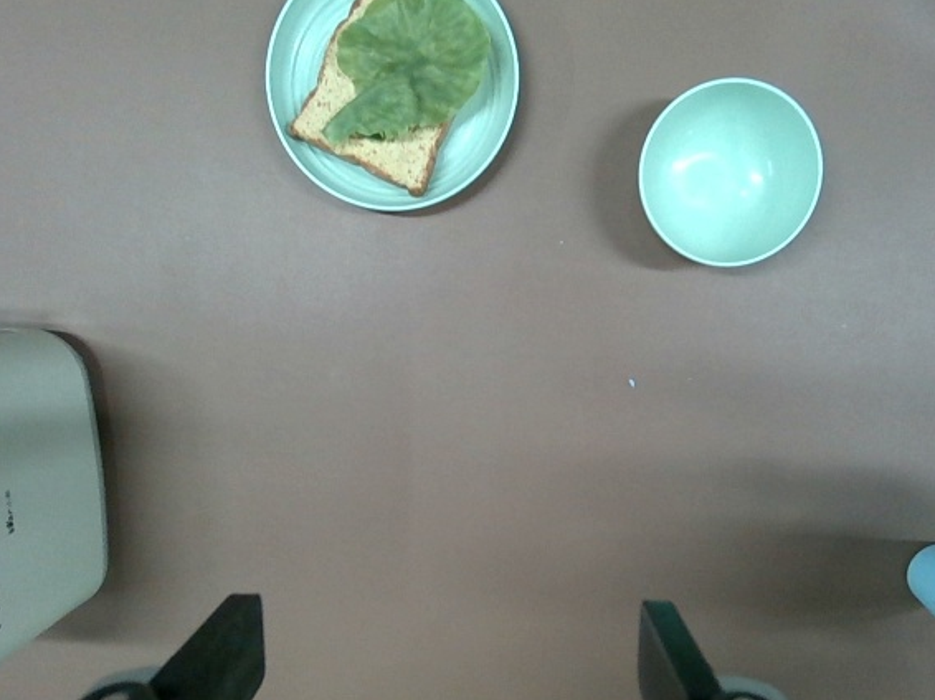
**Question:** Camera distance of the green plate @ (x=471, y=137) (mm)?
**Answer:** 517 millimetres

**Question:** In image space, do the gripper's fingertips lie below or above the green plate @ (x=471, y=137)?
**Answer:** Below

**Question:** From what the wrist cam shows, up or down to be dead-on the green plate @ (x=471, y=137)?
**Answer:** Up

